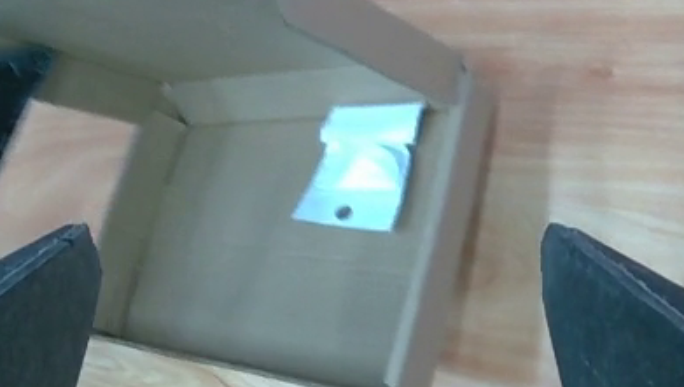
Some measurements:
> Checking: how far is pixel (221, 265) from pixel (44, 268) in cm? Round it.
26 cm
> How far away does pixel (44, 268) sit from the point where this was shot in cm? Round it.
12 cm
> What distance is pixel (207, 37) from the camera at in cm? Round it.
32 cm
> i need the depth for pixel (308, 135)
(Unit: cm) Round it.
38 cm
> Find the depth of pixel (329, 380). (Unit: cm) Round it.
32 cm
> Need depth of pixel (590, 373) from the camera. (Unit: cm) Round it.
12 cm
